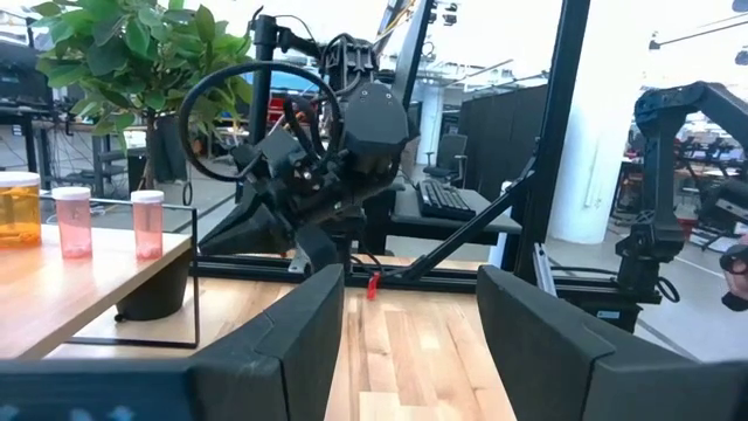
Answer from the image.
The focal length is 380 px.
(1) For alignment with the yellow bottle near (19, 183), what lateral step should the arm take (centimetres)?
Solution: left by 33.7
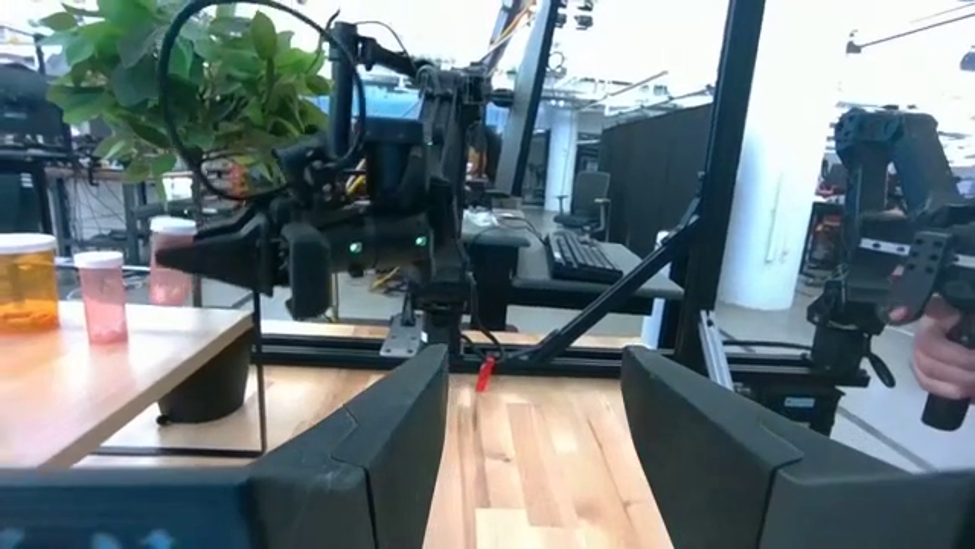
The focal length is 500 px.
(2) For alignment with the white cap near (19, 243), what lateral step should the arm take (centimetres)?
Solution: left by 34.3
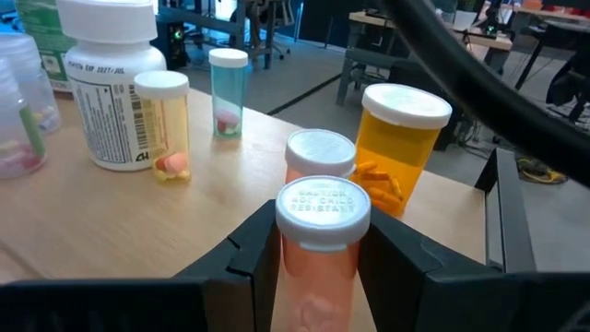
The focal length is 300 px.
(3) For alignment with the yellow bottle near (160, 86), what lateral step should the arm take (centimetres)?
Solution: left by 7.4
